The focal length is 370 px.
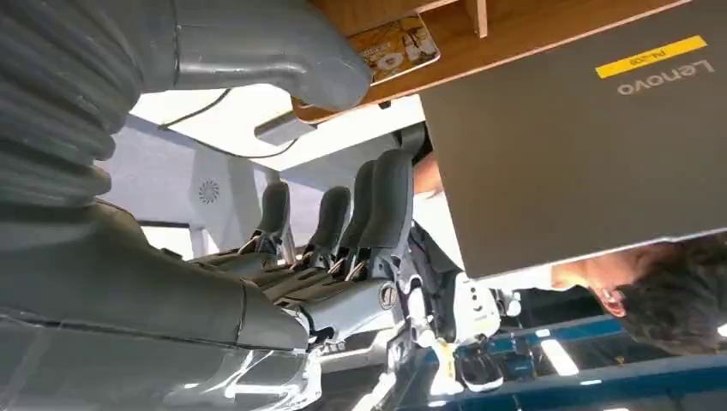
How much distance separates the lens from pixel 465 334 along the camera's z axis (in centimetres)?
191.8

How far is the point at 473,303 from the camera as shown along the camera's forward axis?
1947 millimetres

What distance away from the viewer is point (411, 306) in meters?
1.949
